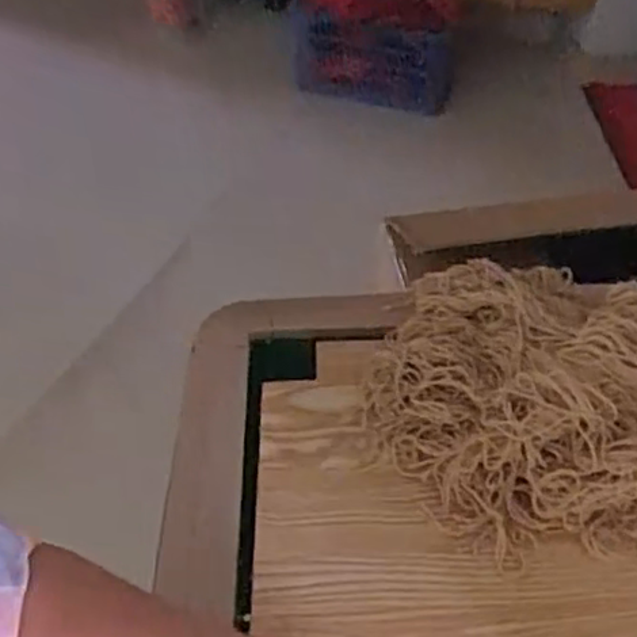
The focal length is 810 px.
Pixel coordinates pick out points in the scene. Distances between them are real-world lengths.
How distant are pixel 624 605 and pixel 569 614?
3.6 cm

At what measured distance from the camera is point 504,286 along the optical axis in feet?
2.07

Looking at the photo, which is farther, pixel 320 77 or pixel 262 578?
pixel 320 77

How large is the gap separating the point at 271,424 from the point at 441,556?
16.6 cm

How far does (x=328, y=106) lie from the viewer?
108.30 inches

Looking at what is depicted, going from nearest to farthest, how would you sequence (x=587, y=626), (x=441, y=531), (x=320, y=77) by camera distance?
(x=587, y=626) < (x=441, y=531) < (x=320, y=77)

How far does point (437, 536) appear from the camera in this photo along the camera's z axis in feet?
1.76

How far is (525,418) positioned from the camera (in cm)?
52.9

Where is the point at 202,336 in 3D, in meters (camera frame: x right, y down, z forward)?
(-0.098, 0.017, 0.719)

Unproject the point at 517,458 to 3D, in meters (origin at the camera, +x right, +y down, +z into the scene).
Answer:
(0.134, 0.095, 0.533)

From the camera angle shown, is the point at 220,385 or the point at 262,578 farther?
the point at 220,385

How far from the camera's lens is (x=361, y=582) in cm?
52.4

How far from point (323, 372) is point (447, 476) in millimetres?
149

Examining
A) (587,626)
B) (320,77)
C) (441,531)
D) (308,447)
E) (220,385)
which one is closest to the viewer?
(587,626)

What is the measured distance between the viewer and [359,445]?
598mm

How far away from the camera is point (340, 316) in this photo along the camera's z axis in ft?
2.31

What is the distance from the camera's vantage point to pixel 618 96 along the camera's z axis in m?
2.44

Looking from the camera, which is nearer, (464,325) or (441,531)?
(441,531)

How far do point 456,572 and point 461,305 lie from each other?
0.709 feet

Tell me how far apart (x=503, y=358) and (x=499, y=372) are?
0.040ft

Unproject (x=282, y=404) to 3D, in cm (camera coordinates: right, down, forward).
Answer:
(-2.7, 6.7, 63.3)

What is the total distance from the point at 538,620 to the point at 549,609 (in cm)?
1.0

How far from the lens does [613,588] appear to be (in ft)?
1.65
